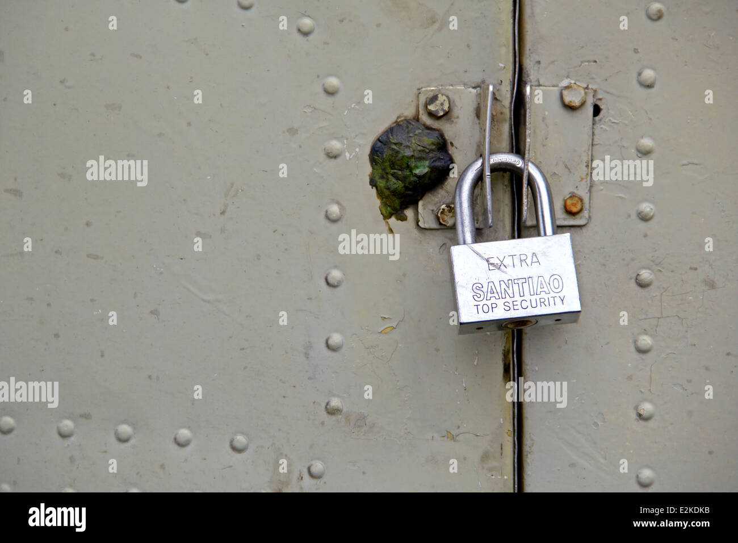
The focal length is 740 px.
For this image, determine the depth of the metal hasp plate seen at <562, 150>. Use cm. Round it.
39 cm.
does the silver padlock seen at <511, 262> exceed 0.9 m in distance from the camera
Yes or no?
No.
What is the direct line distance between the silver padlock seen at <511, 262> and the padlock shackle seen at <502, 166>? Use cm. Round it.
5 cm.
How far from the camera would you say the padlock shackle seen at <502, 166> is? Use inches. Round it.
15 in.
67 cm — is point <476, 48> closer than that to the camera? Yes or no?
Yes.
